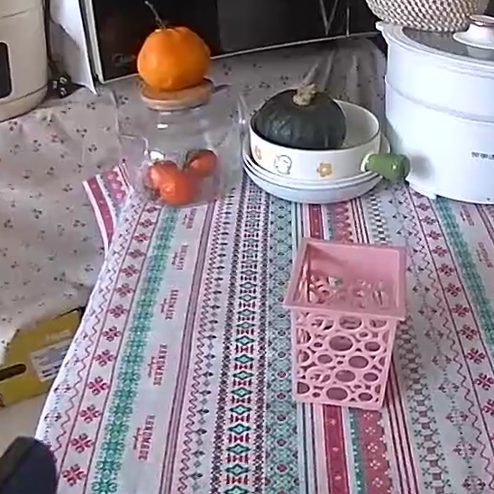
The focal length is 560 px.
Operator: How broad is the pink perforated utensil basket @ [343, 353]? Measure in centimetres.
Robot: 6.8 centimetres
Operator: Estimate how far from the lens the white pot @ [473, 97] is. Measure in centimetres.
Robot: 52.2 centimetres
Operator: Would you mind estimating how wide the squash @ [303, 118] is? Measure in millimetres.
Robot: 102 millimetres
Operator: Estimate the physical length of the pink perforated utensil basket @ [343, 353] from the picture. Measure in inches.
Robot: 4.6 inches
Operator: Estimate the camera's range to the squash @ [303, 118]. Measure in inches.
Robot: 22.9 inches
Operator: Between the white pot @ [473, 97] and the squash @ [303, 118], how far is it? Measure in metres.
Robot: 0.184 metres
